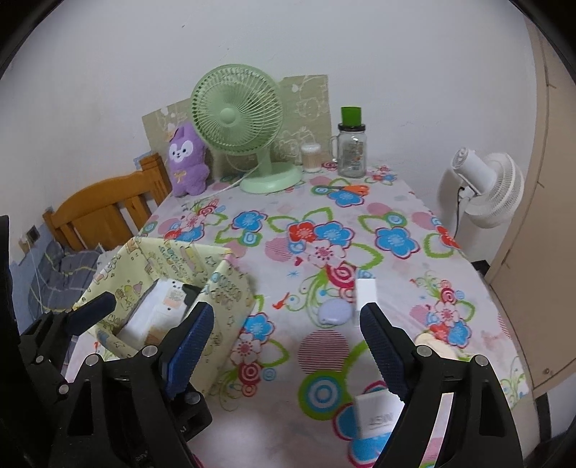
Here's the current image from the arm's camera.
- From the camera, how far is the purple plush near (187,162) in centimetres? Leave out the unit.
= 55.3
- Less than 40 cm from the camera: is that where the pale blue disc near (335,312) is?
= yep
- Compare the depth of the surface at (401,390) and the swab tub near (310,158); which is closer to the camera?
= surface at (401,390)
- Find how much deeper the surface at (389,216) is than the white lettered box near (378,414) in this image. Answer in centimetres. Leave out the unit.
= 25.8
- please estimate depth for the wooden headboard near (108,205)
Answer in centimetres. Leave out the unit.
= 68.5
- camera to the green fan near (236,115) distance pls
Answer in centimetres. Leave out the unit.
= 37.8
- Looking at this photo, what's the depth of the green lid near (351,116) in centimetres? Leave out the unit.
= 45.0
